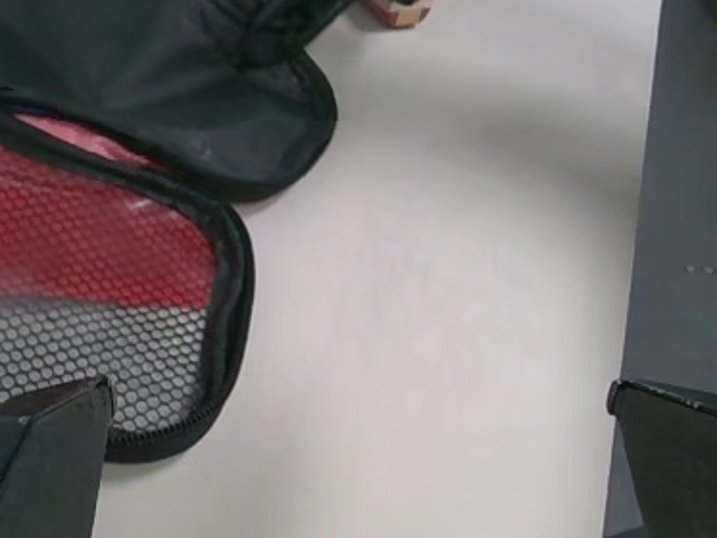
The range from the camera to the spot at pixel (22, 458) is 0.068m.
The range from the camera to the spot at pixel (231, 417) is 0.218m.
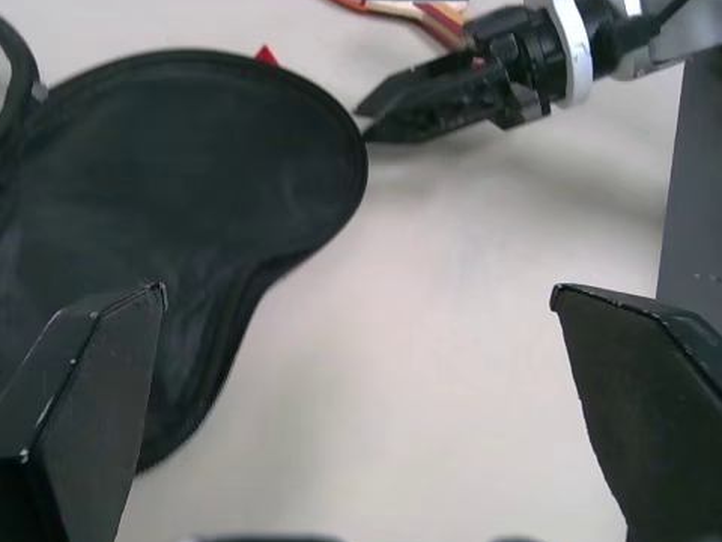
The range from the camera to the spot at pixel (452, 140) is 0.362m.
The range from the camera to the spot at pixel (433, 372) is 0.242m.
